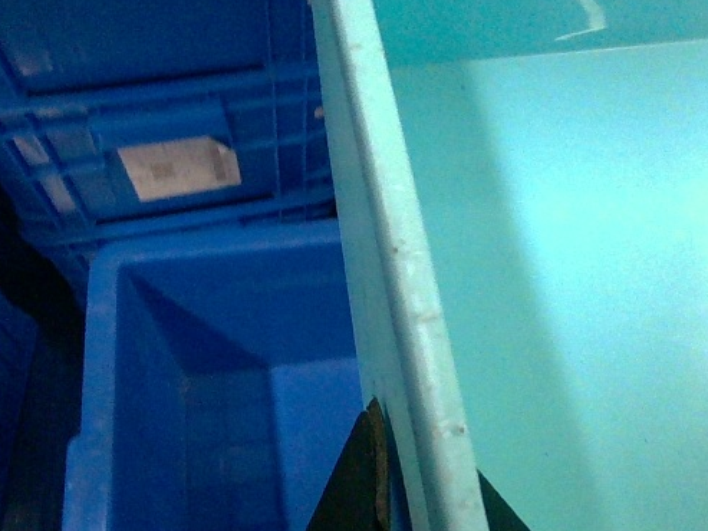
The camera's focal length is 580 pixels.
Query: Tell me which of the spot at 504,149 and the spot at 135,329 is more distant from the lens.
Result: spot at 135,329
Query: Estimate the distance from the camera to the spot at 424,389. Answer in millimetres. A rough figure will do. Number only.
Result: 64
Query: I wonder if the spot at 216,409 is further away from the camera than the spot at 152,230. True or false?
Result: false
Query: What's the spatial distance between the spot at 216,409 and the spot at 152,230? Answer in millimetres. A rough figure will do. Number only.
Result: 197
